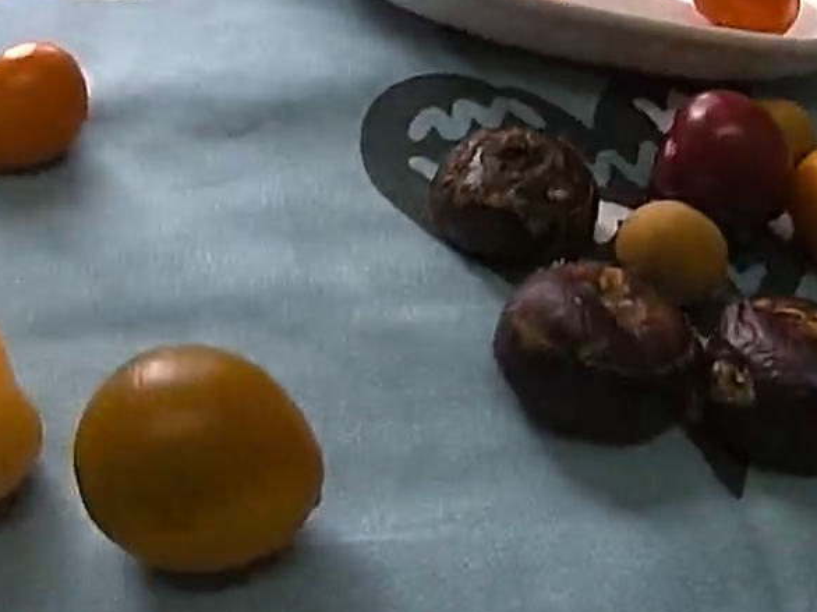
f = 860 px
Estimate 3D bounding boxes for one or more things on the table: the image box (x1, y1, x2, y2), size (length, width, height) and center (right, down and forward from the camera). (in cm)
1. small yellow fruit: [72, 346, 323, 574], [3.9, 2.7, 3.2], [-3.4, 2.9, 13.7] cm
2. dark brown dried fruit: [494, 262, 697, 443], [3.6, 3.4, 2.2], [3.8, 1.2, 17.0] cm

